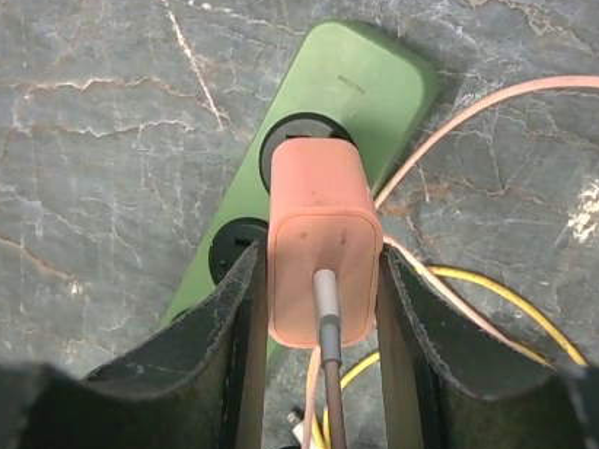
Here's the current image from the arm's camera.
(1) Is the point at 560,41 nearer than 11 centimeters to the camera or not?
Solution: Nope.
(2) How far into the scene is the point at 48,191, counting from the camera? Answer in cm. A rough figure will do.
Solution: About 28 centimeters.
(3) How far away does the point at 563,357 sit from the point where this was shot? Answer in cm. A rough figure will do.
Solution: About 21 centimeters.
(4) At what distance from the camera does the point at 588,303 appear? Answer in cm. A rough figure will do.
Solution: About 20 centimeters.
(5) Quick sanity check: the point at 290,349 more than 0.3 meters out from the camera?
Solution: Nope.
